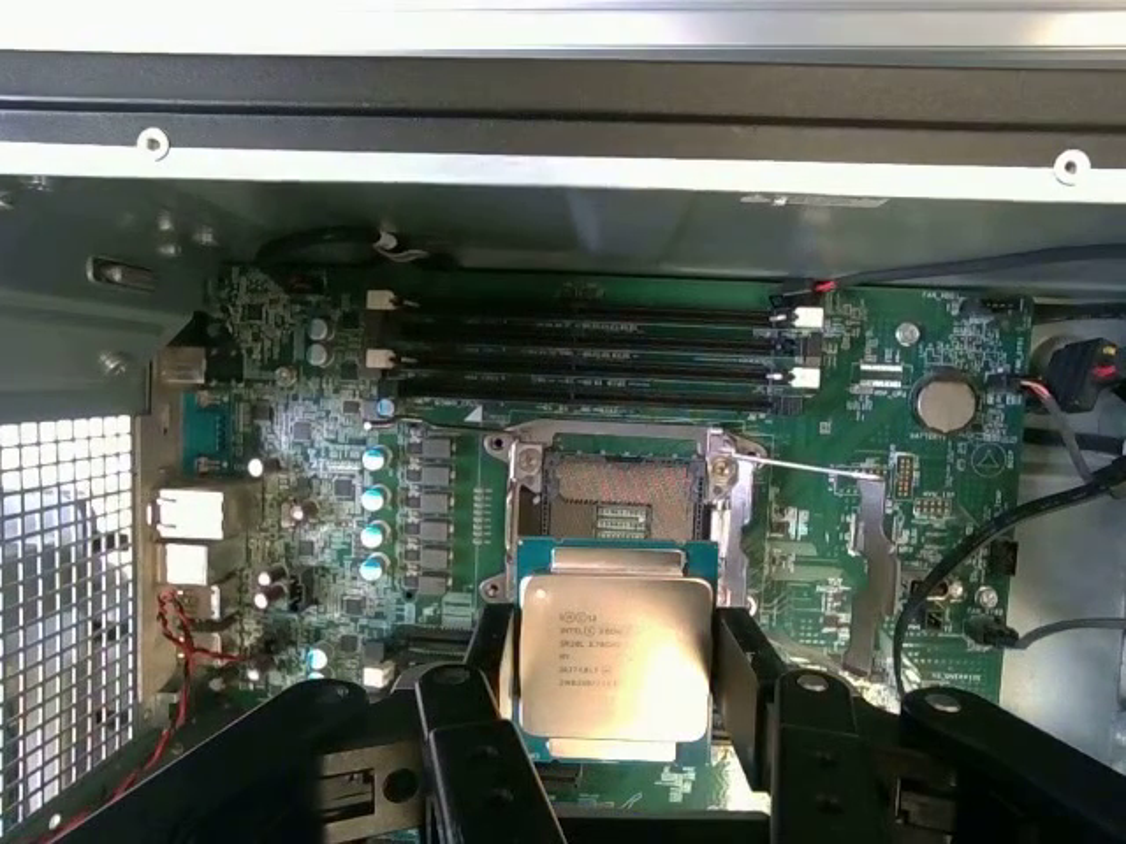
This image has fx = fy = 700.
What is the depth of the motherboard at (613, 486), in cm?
25.7
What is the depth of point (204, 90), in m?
0.11
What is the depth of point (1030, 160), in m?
0.10
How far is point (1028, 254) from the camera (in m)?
0.19
